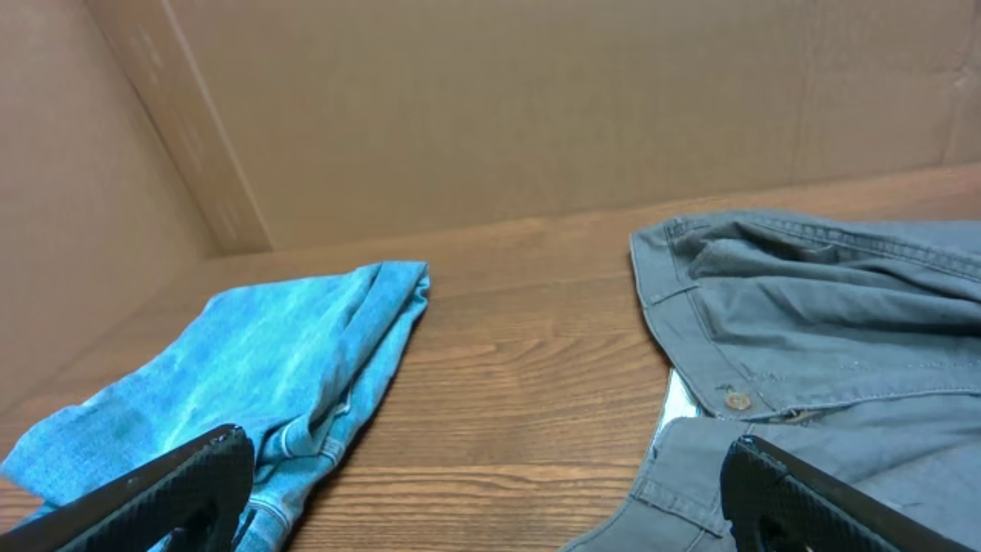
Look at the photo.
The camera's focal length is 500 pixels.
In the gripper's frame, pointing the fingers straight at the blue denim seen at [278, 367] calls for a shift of 16 cm left and 16 cm down.
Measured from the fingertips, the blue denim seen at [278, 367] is 33 cm away.
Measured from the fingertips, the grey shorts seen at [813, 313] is 33 cm away.
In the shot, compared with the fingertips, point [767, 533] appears lower.
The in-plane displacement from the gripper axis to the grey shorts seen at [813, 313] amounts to 22 cm right and 10 cm down.
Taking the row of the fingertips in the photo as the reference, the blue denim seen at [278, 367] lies above it.
